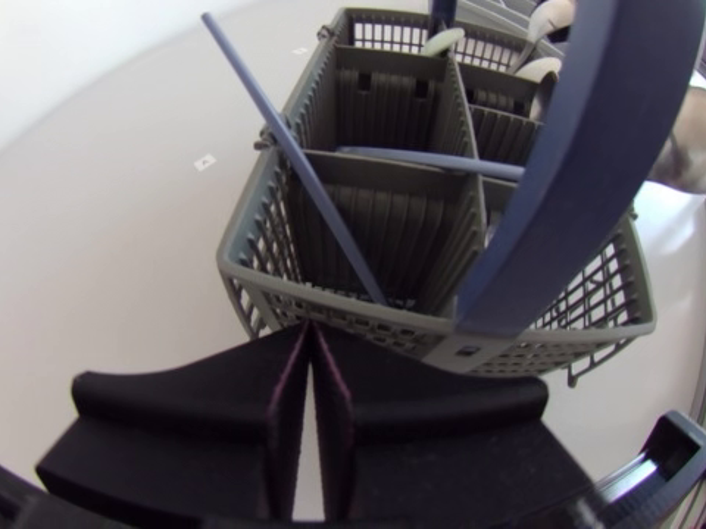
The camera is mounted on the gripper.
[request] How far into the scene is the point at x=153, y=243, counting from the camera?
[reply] 22.4 cm
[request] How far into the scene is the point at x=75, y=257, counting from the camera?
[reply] 21.3 cm
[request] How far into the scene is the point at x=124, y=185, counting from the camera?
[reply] 25.3 cm
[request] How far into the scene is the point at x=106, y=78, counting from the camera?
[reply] 37.2 cm
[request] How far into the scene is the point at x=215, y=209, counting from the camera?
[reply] 24.1 cm
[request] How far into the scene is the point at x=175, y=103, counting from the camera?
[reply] 31.8 cm
